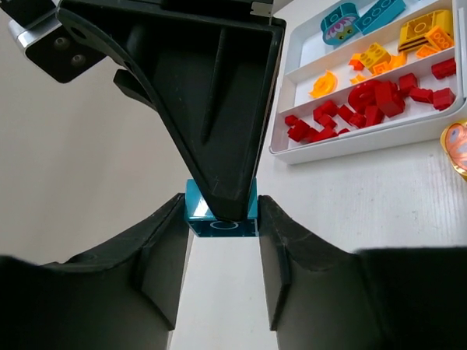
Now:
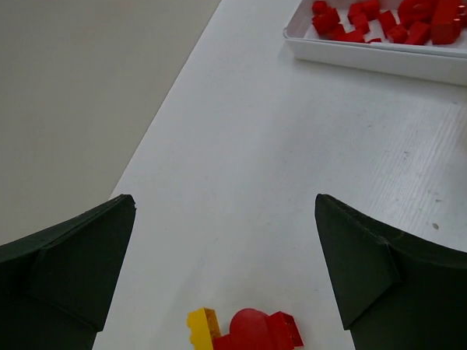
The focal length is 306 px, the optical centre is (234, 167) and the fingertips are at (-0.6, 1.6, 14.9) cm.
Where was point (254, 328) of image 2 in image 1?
out of view
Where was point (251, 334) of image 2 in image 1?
out of view
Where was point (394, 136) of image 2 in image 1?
[396, 201]
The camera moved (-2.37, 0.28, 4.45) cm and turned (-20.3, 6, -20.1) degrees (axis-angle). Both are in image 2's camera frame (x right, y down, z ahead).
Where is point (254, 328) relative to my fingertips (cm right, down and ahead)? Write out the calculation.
In image 1: out of view, so can't triangulate
Depth by eye ≈ 28.1 cm
Right of the camera = (x − centre x) × depth ÷ focal length = (254 − 234) × 28.1 ÷ 306 = 1.8 cm
Down from the camera = (y − centre y) × depth ÷ focal length = (328 − 167) × 28.1 ÷ 306 = 14.8 cm
From the fingertips = (right, down, depth) − fingertips = (1.8, 14.8, 28.1) − (-0.6, 1.6, 14.9) = (2.4, 13.2, 13.2) cm
Would closing now pinch that exact spot? no
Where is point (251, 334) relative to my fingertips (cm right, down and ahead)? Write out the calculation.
In image 1: out of view, so can't triangulate
Depth by eye ≈ 28.1 cm
Right of the camera ≈ 1.6 cm
Down from the camera ≈ 15.5 cm
From the fingertips = (right, down, depth) − fingertips = (1.6, 15.5, 28.1) − (-0.6, 1.6, 14.9) = (2.2, 13.9, 13.2) cm
Would closing now pinch that exact spot? no
